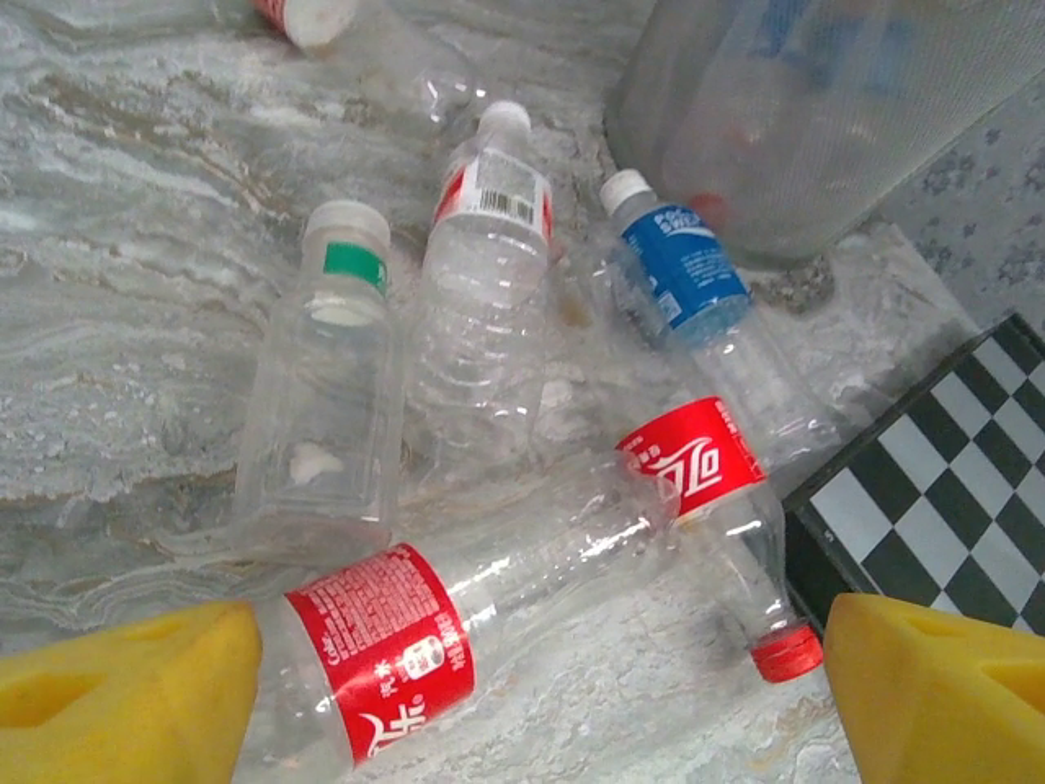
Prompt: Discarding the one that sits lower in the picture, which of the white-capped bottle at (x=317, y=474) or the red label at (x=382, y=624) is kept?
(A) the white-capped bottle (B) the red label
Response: (A) the white-capped bottle

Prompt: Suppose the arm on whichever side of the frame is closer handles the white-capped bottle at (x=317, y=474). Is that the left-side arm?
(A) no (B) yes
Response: (B) yes

